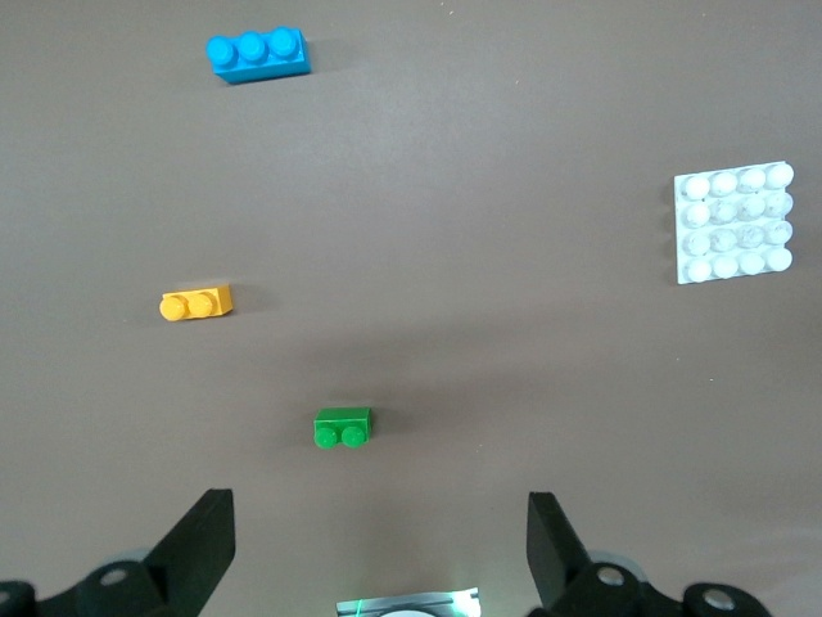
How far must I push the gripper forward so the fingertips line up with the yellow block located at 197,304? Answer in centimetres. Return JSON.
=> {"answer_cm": 37.7}
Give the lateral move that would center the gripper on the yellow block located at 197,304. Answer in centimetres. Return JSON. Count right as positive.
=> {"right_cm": -22.6}
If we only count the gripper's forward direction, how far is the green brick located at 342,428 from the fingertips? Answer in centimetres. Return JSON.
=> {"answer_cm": 40.5}
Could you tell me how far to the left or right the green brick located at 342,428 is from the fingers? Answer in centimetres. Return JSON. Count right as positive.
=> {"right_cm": -7.5}
